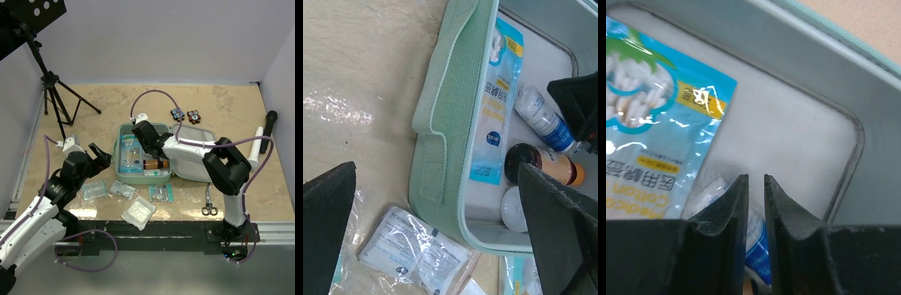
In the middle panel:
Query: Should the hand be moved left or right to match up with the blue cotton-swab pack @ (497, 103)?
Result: Right
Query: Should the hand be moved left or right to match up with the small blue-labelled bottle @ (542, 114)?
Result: Right
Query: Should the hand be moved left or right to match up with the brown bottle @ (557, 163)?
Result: Right
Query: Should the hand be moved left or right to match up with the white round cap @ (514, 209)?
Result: Right
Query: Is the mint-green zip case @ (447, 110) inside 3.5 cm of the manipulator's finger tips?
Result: No
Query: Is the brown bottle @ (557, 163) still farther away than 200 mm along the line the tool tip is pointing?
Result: No
